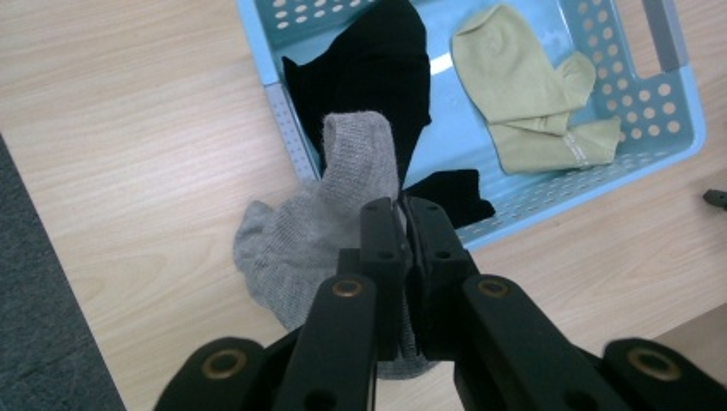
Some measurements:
what is distance between the point at (588, 341) and the blue basket at (678, 112)
0.224m
What's the range from the camera to the beige sock at (522, 93)?
0.328m
Would you say the point at (588, 341) or the point at (410, 132) is farther from the camera?
The point at (588, 341)
How far is the black sock at (378, 69) away from the beige sock at (522, 93)?
0.132m
How far from the camera would you say the blue basket at (678, 112) is?
0.282m
